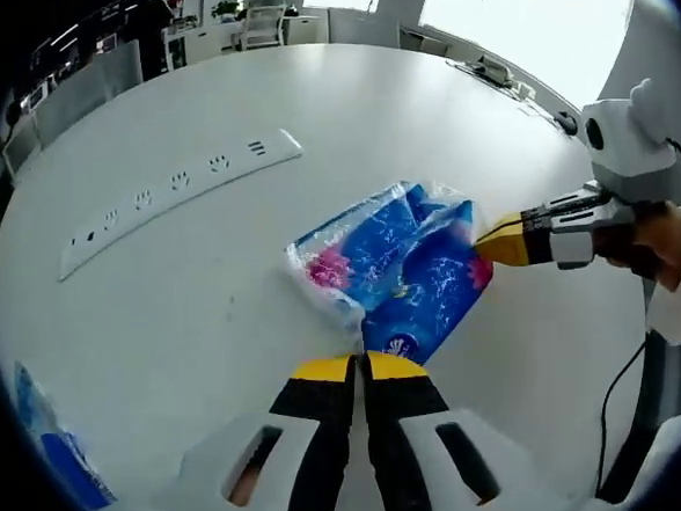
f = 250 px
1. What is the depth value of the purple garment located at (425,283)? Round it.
I can't spot any purple garment.
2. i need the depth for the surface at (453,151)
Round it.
Relative to the camera, the surface at (453,151) sits at a depth of 27 centimeters.
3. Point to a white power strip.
(178,202)
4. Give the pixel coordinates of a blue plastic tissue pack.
(393,274)
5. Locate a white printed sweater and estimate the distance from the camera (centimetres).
I don't see any white printed sweater in this image.
